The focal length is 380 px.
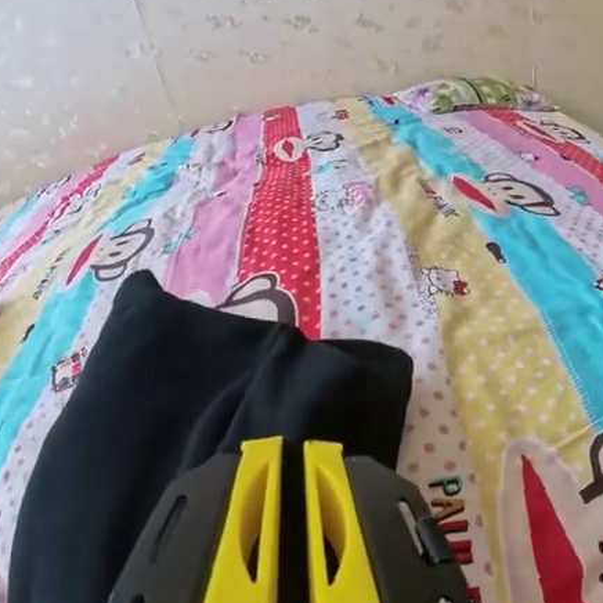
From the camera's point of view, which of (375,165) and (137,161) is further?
(137,161)

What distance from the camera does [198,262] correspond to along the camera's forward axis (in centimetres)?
48.9

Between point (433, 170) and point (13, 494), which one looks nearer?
point (13, 494)

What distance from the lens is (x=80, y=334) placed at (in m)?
0.420

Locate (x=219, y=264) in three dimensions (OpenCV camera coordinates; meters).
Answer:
(-0.096, -0.046, 0.469)

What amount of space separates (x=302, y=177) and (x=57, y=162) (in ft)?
3.606

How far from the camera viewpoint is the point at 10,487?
248 mm

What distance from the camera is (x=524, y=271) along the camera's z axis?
37.4 cm

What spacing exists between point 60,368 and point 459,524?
0.406 metres

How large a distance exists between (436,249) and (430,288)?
76 mm

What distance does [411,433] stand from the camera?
0.229m

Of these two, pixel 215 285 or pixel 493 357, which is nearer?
pixel 493 357

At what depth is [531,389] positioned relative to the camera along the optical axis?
25.4 cm

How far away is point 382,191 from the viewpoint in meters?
0.553

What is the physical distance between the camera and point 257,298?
39.0 centimetres

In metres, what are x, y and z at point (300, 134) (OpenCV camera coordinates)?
(0.001, -0.406, 0.938)

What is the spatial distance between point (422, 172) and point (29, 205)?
4.005 ft

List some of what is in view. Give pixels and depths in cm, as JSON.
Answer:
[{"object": "striped cartoon-print bedspread", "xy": [483, 237], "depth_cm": 43.4}]
